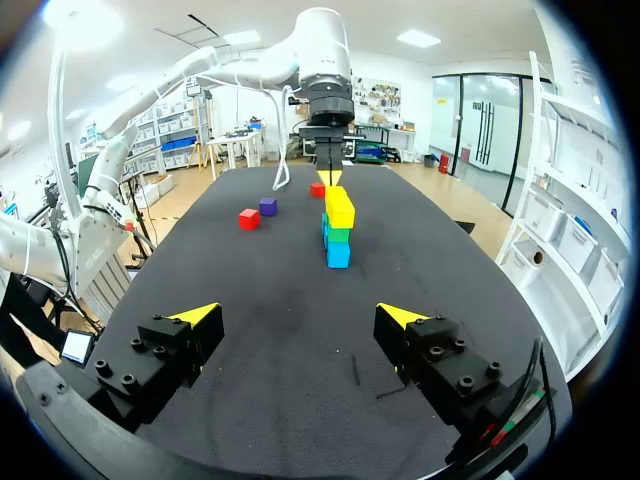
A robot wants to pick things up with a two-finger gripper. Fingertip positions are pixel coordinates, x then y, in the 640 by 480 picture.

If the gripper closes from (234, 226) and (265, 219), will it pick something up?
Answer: Yes

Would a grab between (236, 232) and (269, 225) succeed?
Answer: No

